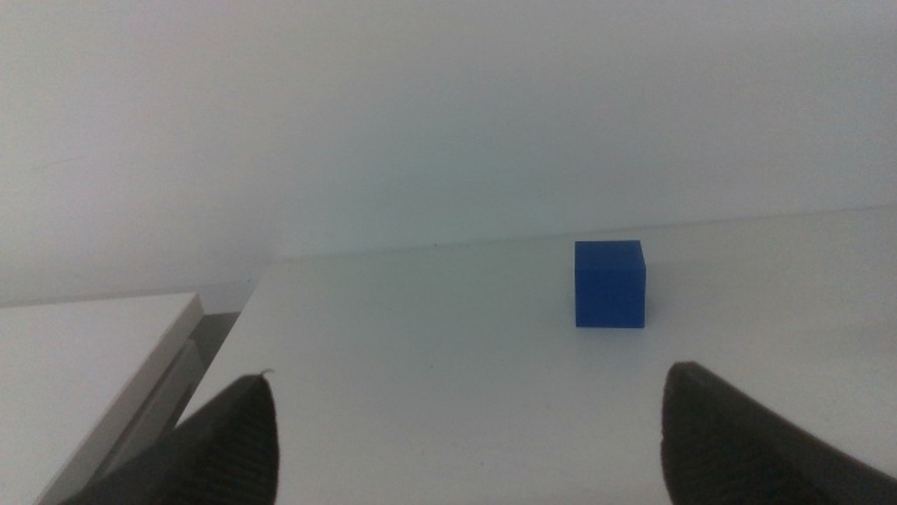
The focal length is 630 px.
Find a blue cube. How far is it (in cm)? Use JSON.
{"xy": [608, 260], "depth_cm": 48.0}
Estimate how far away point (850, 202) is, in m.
0.638
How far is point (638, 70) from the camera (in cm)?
58.9
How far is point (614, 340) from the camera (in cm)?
47.6
